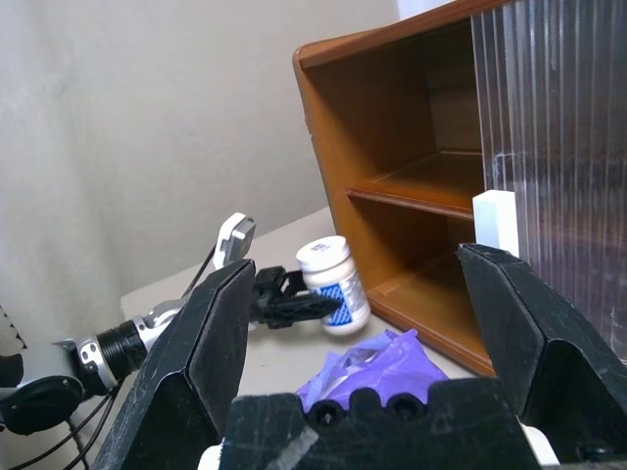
Give me the range from the camera to the spot at column 505, row 287. Reply in plain English. -> About 7.9 cm from the camera.
Measure the straight-line distance from the spot at column 192, row 442 to the spot at column 525, row 415. Reply in plain English. -> Roughly 6.1 cm.
Judging by depth only, is the spot at column 525, row 415 nearer to the viewer than the spot at column 407, row 203? -> Yes
Estimate, in the real 3D scene, the distance from the spot at column 505, row 287 to the spot at column 212, row 358. Reply in plain English. -> 6.0 cm
